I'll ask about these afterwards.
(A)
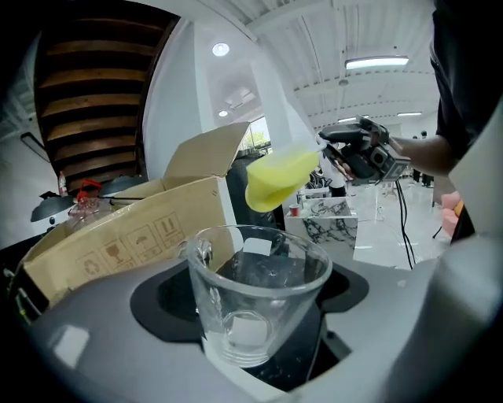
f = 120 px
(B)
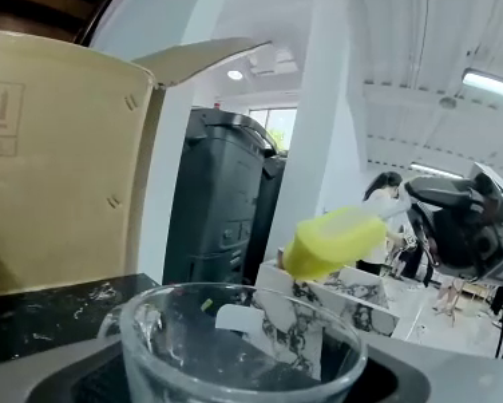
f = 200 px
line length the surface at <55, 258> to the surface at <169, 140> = 0.43 m.
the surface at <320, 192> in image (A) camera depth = 1.42 m.
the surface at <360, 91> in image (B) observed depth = 2.45 m.
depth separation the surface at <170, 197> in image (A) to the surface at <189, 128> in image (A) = 0.38 m.
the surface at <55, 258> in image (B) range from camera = 0.17 m.
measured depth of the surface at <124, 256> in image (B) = 0.26 m.
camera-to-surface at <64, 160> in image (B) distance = 0.16 m.
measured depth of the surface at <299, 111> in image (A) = 2.67 m.
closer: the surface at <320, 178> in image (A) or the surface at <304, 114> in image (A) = The surface at <320, 178> in image (A).
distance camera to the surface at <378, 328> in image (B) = 0.44 m.
